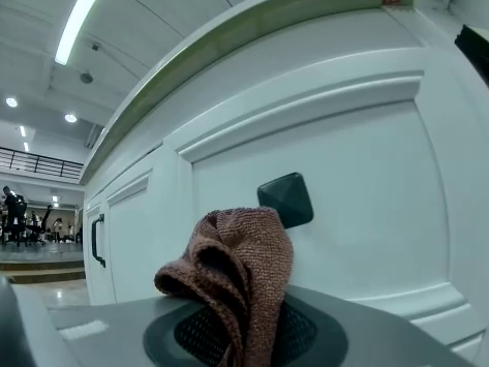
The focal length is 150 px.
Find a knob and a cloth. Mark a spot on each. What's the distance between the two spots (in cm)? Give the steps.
Knob: at (286, 200), depth ~ 8.8 cm
Cloth: at (234, 296), depth ~ 7.5 cm
Difference in the image plane ~ 5.9 cm
Depth difference = 8.8 - 7.5 = 1.3 cm
Straight-line distance = sqrt(difference in the image plane**2 + depth difference**2) = sqrt(5.9**2 + 1.3**2) = 6.0 cm
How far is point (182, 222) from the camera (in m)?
0.148
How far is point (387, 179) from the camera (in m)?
0.079
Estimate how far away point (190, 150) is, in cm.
14.6
